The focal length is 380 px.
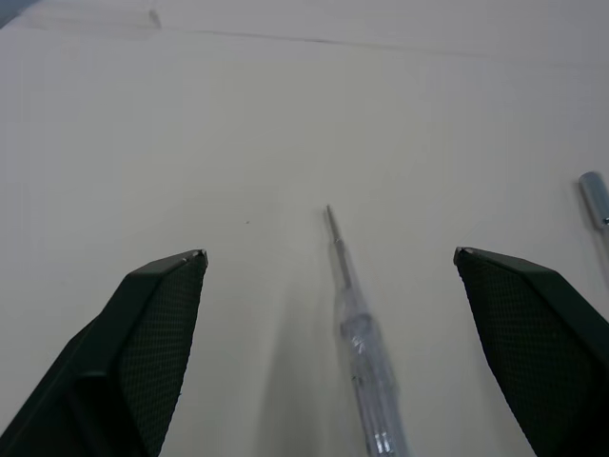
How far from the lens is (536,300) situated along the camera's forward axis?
2.70 inches

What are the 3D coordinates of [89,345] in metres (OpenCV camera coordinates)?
(-0.034, 0.018, 0.059)

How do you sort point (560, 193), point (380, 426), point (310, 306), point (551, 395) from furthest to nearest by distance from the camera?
point (560, 193) > point (310, 306) > point (380, 426) > point (551, 395)

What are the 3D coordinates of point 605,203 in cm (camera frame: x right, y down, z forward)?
(14.7, -1.3, 18.0)

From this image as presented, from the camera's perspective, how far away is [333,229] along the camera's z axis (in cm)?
17.1

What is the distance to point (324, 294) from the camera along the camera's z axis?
5.98 inches

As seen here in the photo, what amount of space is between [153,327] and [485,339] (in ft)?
0.24

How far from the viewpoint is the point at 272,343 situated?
0.462 feet

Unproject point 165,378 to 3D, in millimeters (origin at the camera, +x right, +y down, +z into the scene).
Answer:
(-27, 29, 73)

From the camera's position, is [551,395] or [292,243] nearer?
[551,395]

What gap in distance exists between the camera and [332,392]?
131mm

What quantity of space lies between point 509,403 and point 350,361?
2.61 inches

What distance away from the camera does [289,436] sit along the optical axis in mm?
123

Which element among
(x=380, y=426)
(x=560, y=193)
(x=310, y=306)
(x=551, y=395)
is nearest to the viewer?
(x=551, y=395)

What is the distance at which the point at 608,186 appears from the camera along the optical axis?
18.7cm

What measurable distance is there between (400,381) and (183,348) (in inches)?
3.19

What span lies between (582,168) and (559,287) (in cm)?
16.5

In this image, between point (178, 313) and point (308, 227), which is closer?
point (178, 313)

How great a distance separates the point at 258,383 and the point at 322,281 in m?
0.05

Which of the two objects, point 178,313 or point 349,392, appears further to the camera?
point 349,392

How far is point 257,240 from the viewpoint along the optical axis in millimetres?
168

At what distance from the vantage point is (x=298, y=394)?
13.1 cm
